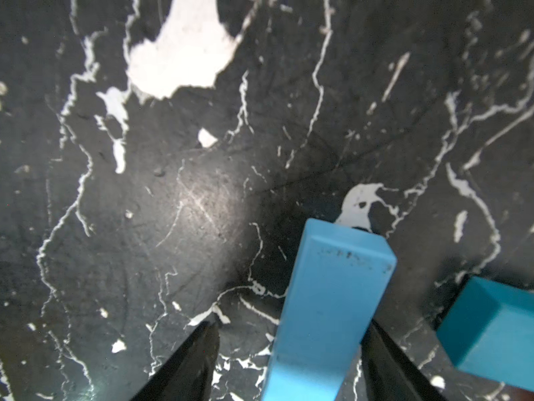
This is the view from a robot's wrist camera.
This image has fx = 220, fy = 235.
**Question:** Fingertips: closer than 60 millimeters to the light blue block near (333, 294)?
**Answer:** Yes

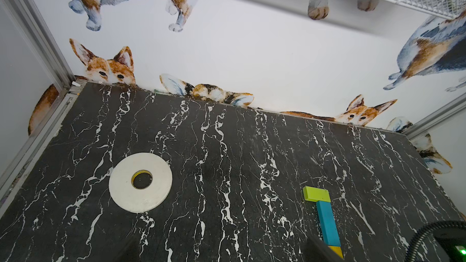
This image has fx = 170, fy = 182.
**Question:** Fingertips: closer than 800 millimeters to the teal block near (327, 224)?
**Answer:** Yes

